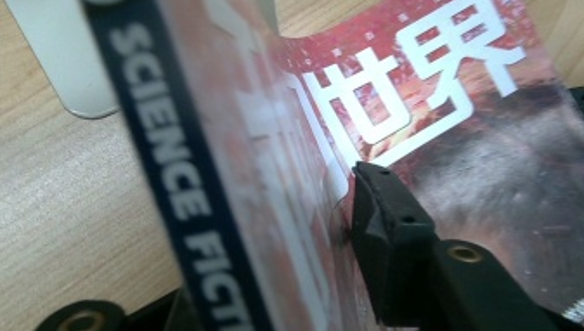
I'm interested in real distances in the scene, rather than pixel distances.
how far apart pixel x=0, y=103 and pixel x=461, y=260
142 mm
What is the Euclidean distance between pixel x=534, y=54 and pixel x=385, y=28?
55 mm
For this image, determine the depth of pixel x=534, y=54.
140 mm
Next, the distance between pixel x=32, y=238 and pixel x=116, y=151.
37 mm
